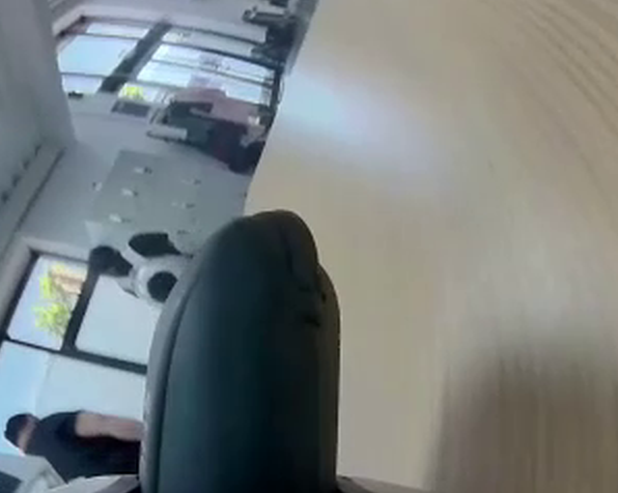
Query: Please tell me the depth of the point at x=179, y=230 as seen from the camera. (Unit: feet)
Result: approximately 7.3 feet
Query: Check: the point at x=175, y=382 nearer than 0.098 feet to camera? Return a boolean.
Result: false
Query: Which one's further back, the point at x=405, y=390 or the point at x=198, y=90?
Result: the point at x=198, y=90
